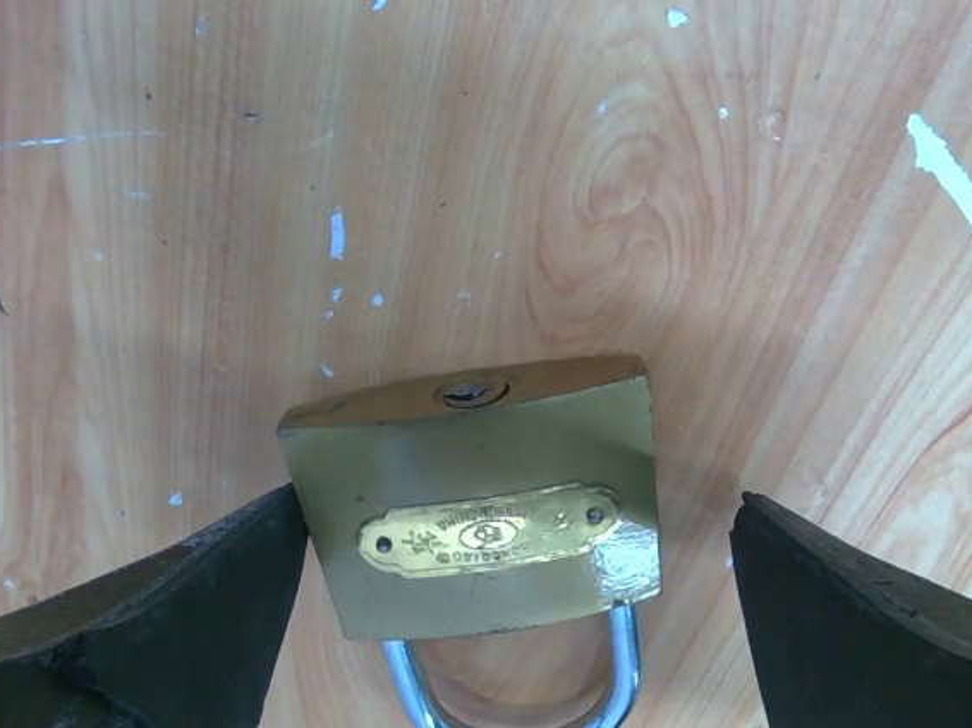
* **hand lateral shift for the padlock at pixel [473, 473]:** 0.8cm to the left.
